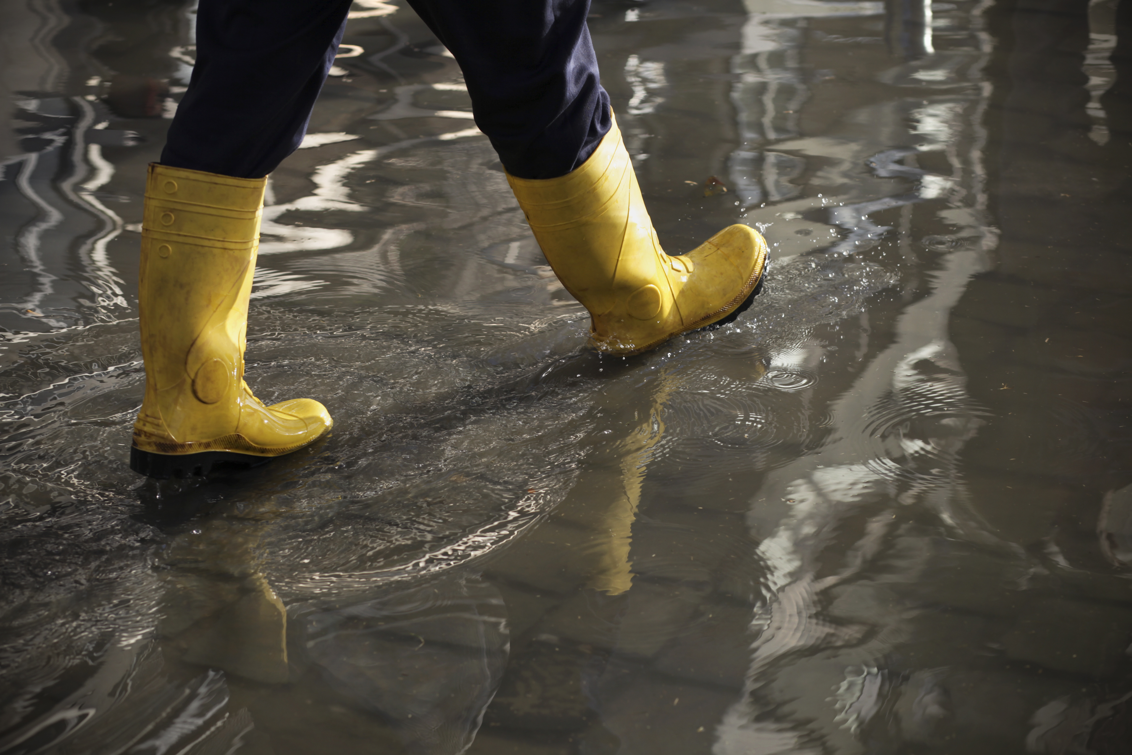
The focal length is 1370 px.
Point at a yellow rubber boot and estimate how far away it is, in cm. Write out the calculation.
Position in the image: (205, 332)
Edges: (189, 171), (216, 463)
Size in pixels = √((216 − 189)² + (463 − 171)²) = 293 px
Physical size ≈ 35.3 cm
Distance = focal length × physical size ÷ size in pixels = 1370 × 35.3 ÷ 293 = 165.1 cm
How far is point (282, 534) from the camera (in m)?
1.590
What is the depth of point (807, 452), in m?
1.681
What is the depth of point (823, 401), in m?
1.790
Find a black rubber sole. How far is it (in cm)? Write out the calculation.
Position in the image: (190, 463)
Edges: (130, 464), (271, 460)
Size in pixels = √((271 − 130)² + (464 − 460)²) = 141 px
Physical size ≈ 17.1 cm
Distance = focal length × physical size ÷ size in pixels = 1370 × 17.1 ÷ 141 = 166.1 cm
